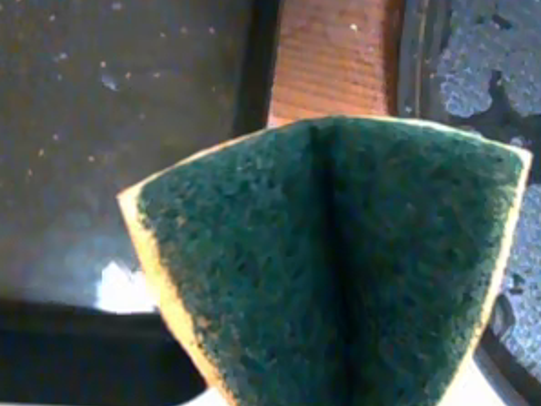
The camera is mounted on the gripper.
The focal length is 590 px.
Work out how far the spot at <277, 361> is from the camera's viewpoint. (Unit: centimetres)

6.9 centimetres

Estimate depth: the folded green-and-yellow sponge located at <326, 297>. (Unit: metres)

0.074 metres

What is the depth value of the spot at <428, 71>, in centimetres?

20.4 centimetres

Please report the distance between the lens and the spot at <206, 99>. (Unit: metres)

0.204 metres

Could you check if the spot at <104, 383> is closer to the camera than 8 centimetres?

no

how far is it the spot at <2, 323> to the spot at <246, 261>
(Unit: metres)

0.171 metres

